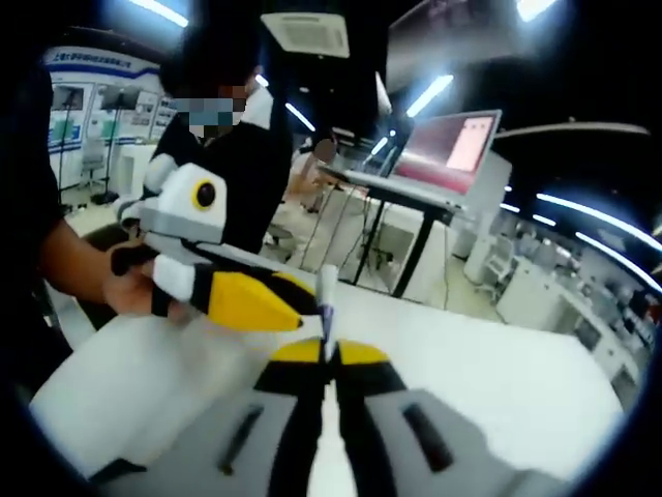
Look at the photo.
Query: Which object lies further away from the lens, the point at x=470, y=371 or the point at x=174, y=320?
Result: I think the point at x=470, y=371.
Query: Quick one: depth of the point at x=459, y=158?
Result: Roughly 39.8 cm.
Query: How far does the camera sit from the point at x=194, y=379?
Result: The depth is 12.7 cm.
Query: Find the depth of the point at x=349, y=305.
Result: Depth: 30.2 cm.
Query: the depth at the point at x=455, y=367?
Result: Approximately 21.8 cm.
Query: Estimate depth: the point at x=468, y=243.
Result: It's about 375.4 cm away.
